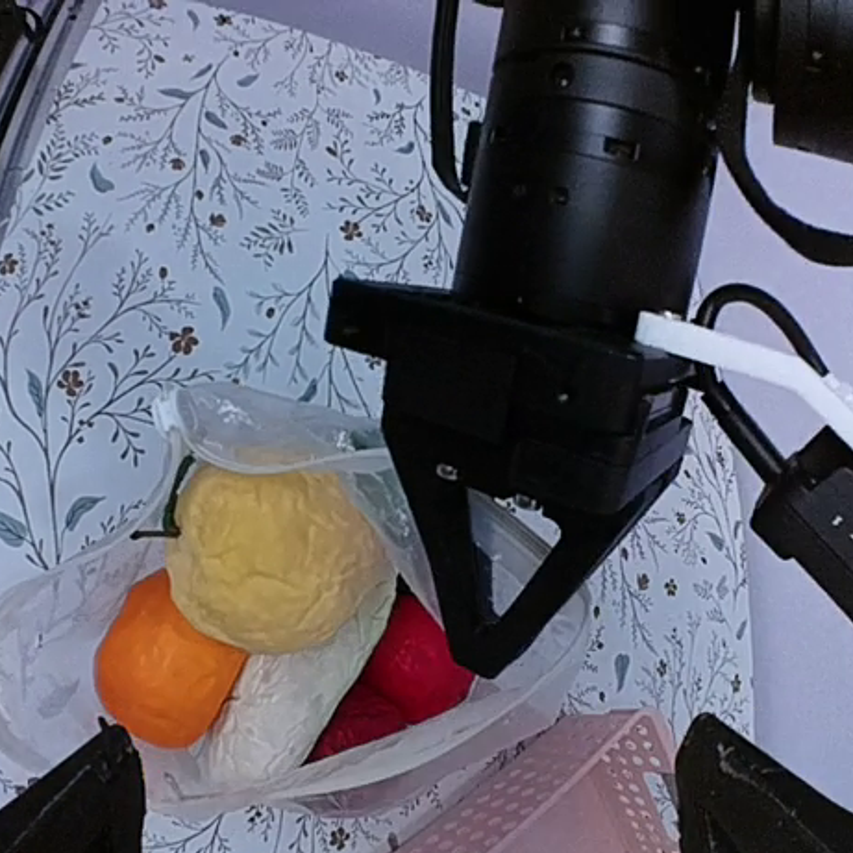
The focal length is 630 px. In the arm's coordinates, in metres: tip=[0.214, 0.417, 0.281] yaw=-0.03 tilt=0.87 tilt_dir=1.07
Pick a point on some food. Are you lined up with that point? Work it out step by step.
Food: pixel (165, 676)
Spot straight below the gripper: (217, 686)
Offset right in the image ~ -0.020 m
Offset up in the image ~ 0.003 m
Image right, in the arm's axes = (cos(yaw), sin(yaw)) = (cos(-0.03), sin(-0.03)) = (1.000, -0.030)
Image up, in the arm's axes = (-sin(yaw), cos(yaw)) = (0.030, 1.000)
Move = offset right * image right + offset up * image up = -0.020 * (1.000, -0.030) + 0.003 * (0.030, 1.000) = (-0.020, 0.004) m
New position = tip + move = (0.214, 0.417) + (-0.020, 0.004) = (0.194, 0.421) m
Length of the move = sqrt((-0.020)**2 + 0.004**2) = 0.02040 m
Lined up (within 0.02 m)? 0.02040 >= 0.02, so no
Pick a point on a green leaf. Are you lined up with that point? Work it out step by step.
Green leaf: pixel (10, 528)
Spot straight below the gripper: (217, 686)
Offset right in the image ~ -0.100 m
Offset up in the image ~ 0.070 m
Image right, in the arm's axes = (cos(yaw), sin(yaw)) = (cos(-0.03), sin(-0.03)) = (1.000, -0.030)
Image up, in the arm's axes = (-sin(yaw), cos(yaw)) = (0.030, 1.000)
Move = offset right * image right + offset up * image up = -0.100 * (1.000, -0.030) + 0.070 * (0.030, 1.000) = (-0.098, 0.073) m
New position = tip + move = (0.214, 0.417) + (-0.098, 0.073) = (0.116, 0.490) m
Length of the move = sqrt((-0.098)**2 + 0.073**2) = 0.122 m
Lined up (within 0.02 m)? 0.122 >= 0.02, so no
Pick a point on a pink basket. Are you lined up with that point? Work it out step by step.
Pink basket: pixel (568, 818)
Spot straight below the gripper: (217, 686)
Offset right in the image ~ 0.282 m
Offset up in the image ~ -0.132 m
Image right, in the arm's axes = (cos(yaw), sin(yaw)) = (cos(-0.03), sin(-0.03)) = (1.000, -0.030)
Image up, in the arm's axes = (-sin(yaw), cos(yaw)) = (0.030, 1.000)
Move = offset right * image right + offset up * image up = 0.282 * (1.000, -0.030) + (-0.132) * (0.030, 1.000) = (0.278, -0.140) m
New position = tip + move = (0.214, 0.417) + (0.278, -0.140) = (0.492, 0.277) m
Length of the move = sqrt(0.278**2 + (-0.140)**2) = 0.311 m
Lined up (within 0.02 m)? 0.311 >= 0.02, so no
